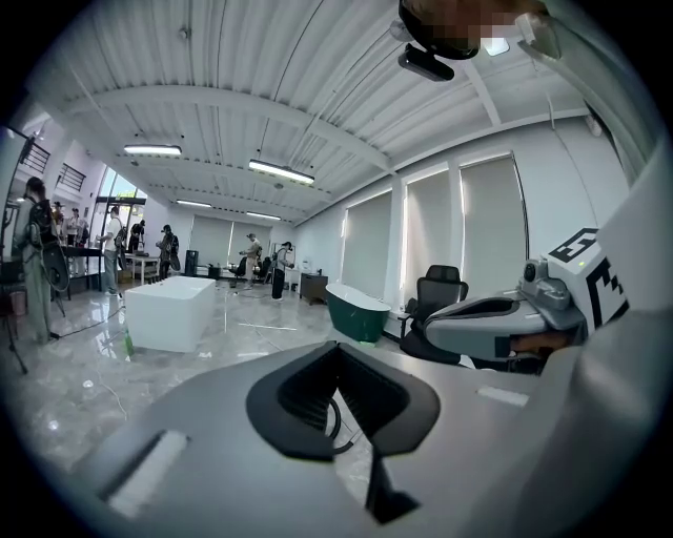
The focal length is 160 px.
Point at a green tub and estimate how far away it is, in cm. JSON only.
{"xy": [358, 316], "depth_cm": 211.8}
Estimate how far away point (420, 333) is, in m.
1.422
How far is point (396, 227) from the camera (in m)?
2.469
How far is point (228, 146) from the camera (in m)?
2.079
